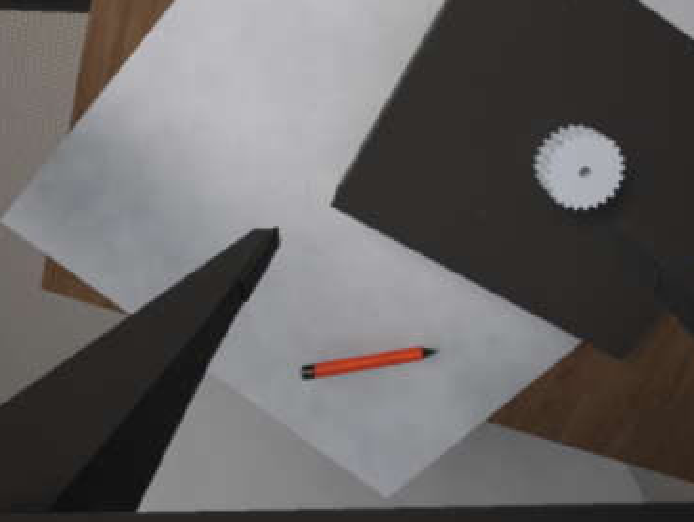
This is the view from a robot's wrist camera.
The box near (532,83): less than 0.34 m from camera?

yes

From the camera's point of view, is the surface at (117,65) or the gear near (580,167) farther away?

surface at (117,65)

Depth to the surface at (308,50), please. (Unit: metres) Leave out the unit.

0.31

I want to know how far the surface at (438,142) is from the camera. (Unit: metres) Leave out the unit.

0.29

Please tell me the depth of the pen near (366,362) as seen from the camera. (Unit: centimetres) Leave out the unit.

40

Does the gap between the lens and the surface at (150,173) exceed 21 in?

no

